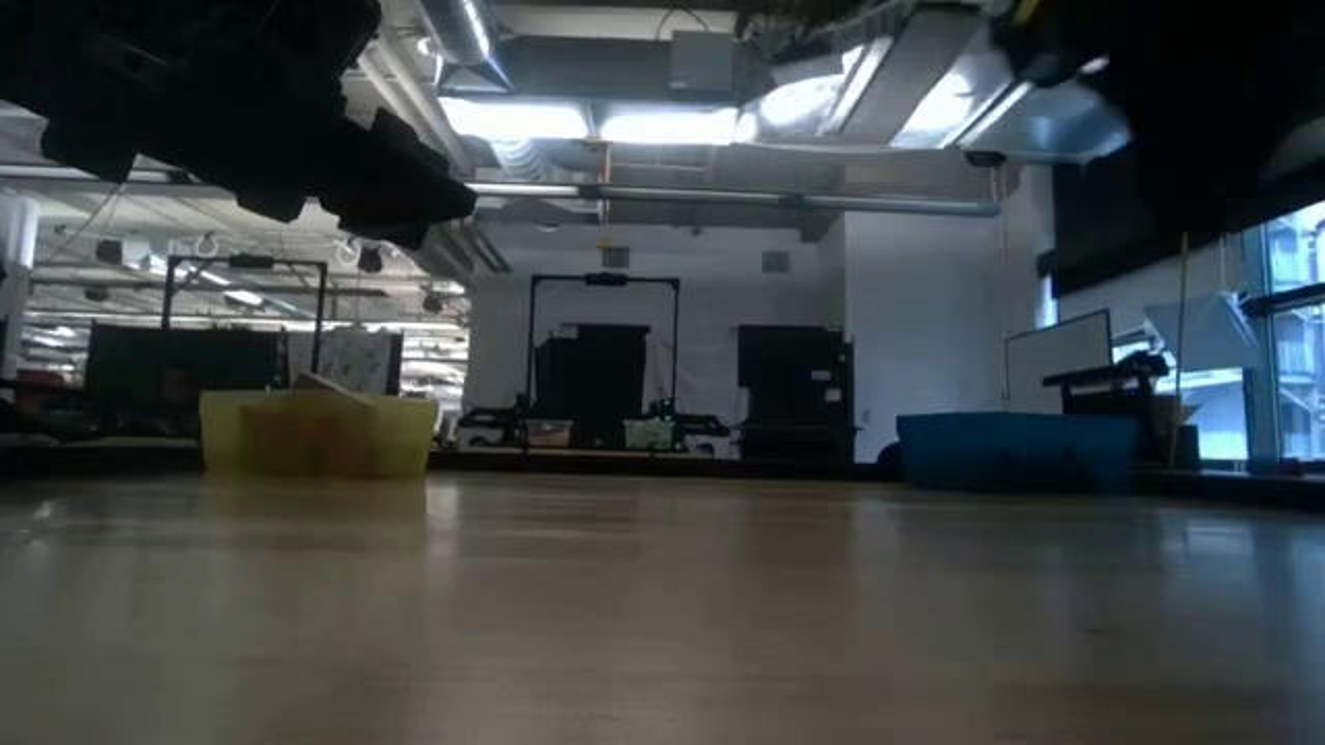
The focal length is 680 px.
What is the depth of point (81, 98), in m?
0.227
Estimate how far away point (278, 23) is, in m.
0.285
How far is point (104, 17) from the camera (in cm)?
22.5
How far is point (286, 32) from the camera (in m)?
0.290
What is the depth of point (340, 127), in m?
0.254
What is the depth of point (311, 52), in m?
0.304
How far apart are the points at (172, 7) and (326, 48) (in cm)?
8.1
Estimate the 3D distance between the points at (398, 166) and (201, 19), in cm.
16.6
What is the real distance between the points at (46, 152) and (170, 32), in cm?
13.4
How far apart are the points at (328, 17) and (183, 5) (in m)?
0.078
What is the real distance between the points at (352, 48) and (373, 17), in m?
0.017
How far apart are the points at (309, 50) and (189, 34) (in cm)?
4.5
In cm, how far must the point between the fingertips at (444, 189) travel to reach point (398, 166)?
2.1
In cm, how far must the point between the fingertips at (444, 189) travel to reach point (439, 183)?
2.1
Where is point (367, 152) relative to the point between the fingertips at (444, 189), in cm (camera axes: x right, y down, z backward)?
-2.3, -0.9, 1.7
